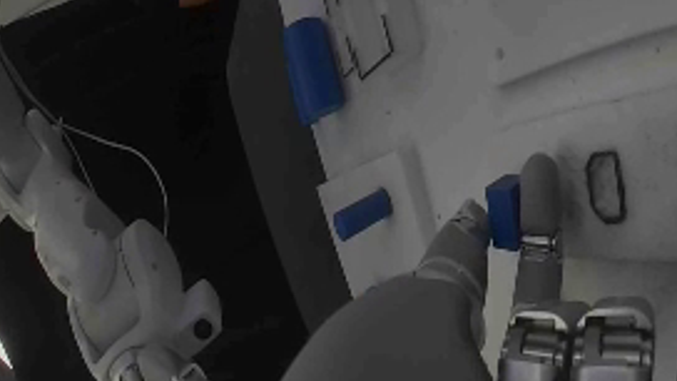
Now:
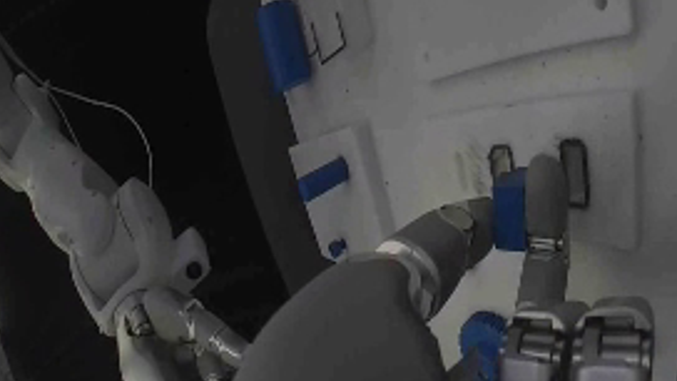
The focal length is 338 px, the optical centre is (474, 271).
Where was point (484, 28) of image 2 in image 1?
[581, 8]
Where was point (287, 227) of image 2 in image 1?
[313, 278]
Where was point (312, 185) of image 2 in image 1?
[347, 222]
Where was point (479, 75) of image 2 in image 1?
[569, 71]
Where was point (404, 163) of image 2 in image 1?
[463, 190]
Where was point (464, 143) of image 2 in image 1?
[552, 154]
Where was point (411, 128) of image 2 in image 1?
[474, 146]
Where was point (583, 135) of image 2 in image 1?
out of view
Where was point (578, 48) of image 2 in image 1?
out of view
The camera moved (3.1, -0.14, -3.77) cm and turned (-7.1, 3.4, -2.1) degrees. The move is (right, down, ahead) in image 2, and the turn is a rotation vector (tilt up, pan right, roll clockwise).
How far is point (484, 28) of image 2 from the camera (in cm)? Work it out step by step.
Match in image 1: (581, 8)
Lens distortion: too large to triangulate
Depth by eye ≈ 13.3 cm
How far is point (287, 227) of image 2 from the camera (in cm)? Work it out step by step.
Match in image 1: (313, 278)
Lens distortion: too large to triangulate
Depth by eye ≈ 43.5 cm
